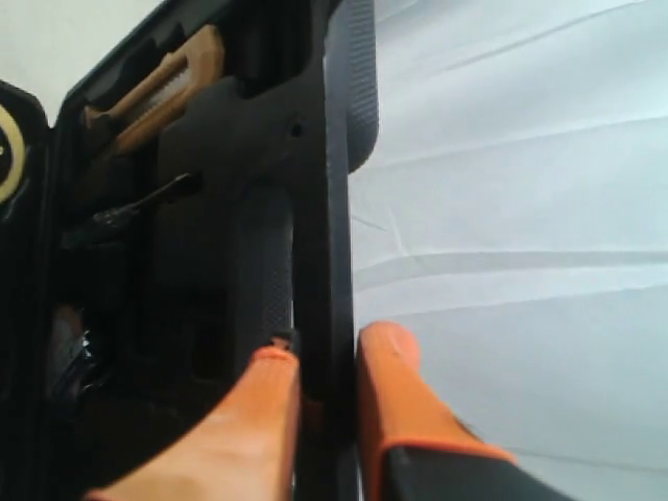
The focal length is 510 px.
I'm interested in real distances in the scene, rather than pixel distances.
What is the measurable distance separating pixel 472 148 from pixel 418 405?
0.441 m

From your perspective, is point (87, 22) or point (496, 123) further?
point (496, 123)

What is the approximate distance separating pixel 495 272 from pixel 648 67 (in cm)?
21.3

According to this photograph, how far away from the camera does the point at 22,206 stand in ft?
0.802

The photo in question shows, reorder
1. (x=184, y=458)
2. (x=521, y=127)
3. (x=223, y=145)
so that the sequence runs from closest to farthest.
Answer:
(x=184, y=458)
(x=223, y=145)
(x=521, y=127)

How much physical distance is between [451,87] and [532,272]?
196mm

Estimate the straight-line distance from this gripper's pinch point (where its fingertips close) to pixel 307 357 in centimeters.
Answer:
1.2

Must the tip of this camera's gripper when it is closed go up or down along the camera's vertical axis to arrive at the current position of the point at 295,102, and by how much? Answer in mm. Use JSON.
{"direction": "up", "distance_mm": 62}

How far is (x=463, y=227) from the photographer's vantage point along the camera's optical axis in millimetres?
492

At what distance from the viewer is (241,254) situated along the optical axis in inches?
5.55

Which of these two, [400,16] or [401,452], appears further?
[400,16]

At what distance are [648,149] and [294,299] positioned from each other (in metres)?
0.418

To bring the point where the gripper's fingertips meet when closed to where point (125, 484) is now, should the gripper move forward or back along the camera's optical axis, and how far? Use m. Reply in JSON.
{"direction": "back", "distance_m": 0.059}

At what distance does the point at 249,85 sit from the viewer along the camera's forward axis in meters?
0.148

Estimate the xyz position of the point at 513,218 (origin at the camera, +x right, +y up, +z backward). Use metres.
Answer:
(0.165, 0.009, -0.472)

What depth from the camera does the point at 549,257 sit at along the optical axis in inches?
17.90

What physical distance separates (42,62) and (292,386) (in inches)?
13.88

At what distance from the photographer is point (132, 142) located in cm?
19.5

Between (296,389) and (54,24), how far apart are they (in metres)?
0.375

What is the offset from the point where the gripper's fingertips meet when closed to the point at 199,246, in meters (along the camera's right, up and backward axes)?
(-0.039, 0.026, -0.035)

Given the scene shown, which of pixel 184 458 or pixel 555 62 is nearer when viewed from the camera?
pixel 184 458

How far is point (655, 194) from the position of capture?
16.61 inches

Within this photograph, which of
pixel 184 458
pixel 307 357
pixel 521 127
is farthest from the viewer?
pixel 521 127

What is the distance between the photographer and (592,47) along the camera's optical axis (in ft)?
1.487

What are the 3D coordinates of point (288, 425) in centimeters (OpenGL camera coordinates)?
(-0.7, -3.4, -8.9)

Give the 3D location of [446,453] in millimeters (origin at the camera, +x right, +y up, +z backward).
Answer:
(16, -31, -71)

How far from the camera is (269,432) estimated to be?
7.5 centimetres
